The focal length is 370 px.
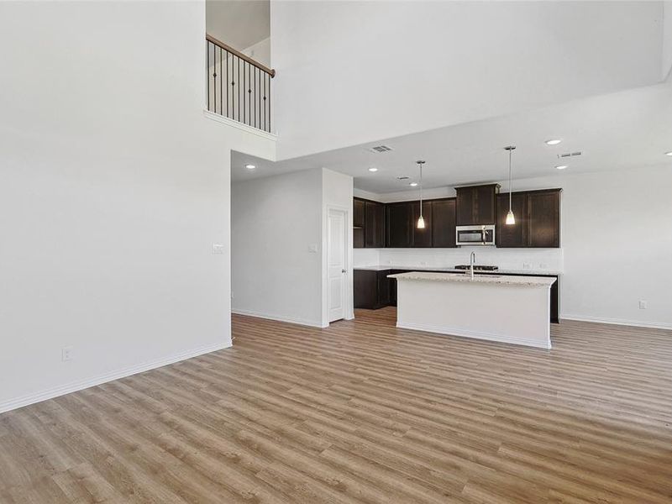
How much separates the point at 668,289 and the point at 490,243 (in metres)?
2.67

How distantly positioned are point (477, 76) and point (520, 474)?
349 cm

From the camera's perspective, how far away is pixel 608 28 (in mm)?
3155

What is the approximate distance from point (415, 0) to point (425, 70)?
826 mm

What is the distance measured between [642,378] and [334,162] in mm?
4396

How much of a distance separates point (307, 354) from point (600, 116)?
4023 millimetres

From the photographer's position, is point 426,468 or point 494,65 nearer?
point 426,468

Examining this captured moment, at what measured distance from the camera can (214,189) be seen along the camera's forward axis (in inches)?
180

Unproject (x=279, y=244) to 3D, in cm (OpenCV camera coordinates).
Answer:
(-101, -13, 642)

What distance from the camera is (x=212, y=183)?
456cm

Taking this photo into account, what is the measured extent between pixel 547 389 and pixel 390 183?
4957mm

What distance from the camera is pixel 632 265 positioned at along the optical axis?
245 inches

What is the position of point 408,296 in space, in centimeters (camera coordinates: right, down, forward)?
(115, 72, 588)

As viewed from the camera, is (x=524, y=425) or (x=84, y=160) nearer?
(x=524, y=425)

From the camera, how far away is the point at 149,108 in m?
3.89

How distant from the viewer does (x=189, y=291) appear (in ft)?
14.2

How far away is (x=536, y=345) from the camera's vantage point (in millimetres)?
4851

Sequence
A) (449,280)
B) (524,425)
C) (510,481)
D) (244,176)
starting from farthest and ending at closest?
(244,176)
(449,280)
(524,425)
(510,481)

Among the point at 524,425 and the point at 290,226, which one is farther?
the point at 290,226

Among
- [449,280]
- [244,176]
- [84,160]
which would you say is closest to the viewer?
[84,160]

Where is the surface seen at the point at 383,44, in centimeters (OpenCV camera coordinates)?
(55, -244, 433)

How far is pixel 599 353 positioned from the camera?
458 cm

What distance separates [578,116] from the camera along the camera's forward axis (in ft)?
12.2
